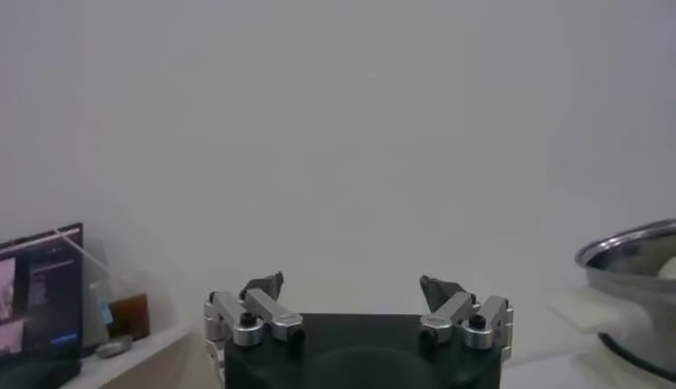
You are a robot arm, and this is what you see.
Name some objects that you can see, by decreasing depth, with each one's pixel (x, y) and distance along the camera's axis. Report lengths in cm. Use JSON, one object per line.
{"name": "black laptop", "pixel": [41, 274], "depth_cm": 69.3}
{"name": "silver metal object", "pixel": [117, 346], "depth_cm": 55.6}
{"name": "metal pot", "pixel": [626, 265], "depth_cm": 36.2}

